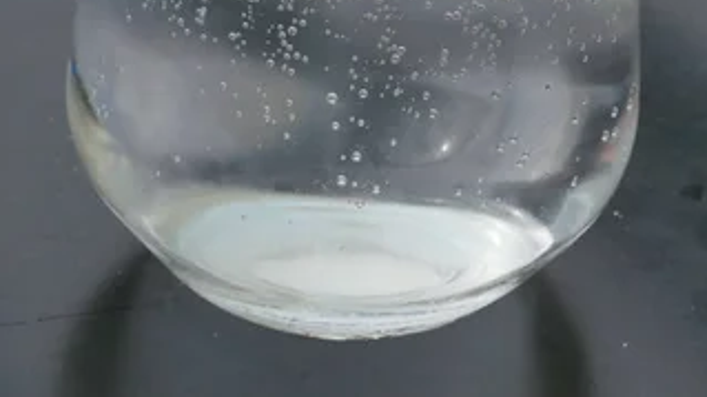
What's the z-distance of the glass base at (351, 260) from the camera?
A. 276 mm B. 426 mm
Answer: B
Quick one: depth of pixel (151, 36)?
A. 260 mm B. 426 mm
Answer: B
How far into the scene is pixel (280, 214), counting from the camera?
A. 213 mm B. 424 mm
Answer: B
